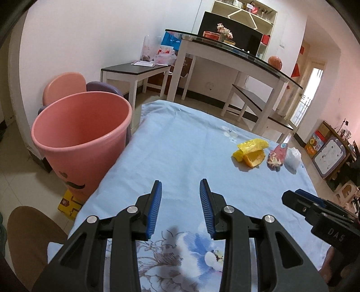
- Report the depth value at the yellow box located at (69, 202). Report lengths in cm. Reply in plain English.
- In this image, the depth of the yellow box located at (69, 202) is roughly 27.8 cm.
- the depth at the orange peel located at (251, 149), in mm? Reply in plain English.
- The range from the camera to the orange peel located at (251, 149) is 262 mm.
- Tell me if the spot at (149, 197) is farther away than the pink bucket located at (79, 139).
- Nope.
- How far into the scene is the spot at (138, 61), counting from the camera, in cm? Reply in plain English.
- The z-distance from the camera to the spot at (138, 61) is 120.8 cm.
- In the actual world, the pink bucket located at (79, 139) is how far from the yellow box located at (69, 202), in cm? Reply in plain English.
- From the pink bucket located at (79, 139) to the yellow box located at (69, 202) it is 18.5 cm.
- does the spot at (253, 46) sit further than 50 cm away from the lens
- Yep.
